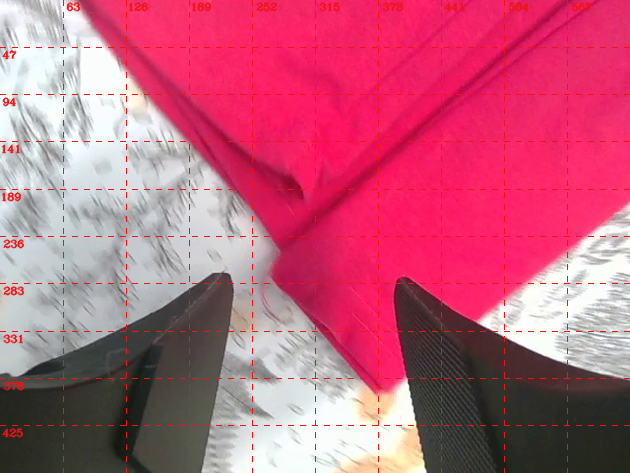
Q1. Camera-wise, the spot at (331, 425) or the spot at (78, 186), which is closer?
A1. The nearer one is the spot at (78, 186).

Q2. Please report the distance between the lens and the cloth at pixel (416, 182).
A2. The cloth at pixel (416, 182) sits about 190 mm away.

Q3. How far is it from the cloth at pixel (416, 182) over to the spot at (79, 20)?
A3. Approximately 140 mm.

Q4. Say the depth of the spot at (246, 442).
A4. The camera is 213 mm from the spot at (246, 442).

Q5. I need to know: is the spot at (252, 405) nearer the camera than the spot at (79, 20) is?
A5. no

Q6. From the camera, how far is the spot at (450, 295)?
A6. Its depth is about 209 mm.

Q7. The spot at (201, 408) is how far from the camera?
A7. It's about 118 mm away.

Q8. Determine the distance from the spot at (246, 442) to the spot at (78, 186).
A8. Roughly 136 mm in a straight line.

